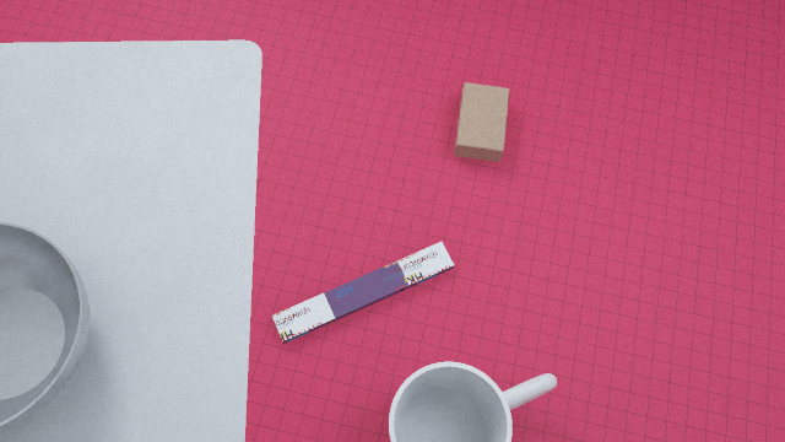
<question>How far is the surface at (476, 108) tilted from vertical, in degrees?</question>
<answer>90°</answer>
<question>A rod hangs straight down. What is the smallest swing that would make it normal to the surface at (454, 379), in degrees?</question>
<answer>85°</answer>
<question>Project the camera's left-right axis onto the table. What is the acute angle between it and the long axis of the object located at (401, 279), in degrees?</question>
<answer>25°</answer>
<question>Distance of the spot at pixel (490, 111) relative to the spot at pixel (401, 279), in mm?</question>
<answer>147 mm</answer>
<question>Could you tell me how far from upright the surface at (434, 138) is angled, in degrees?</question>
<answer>90°</answer>
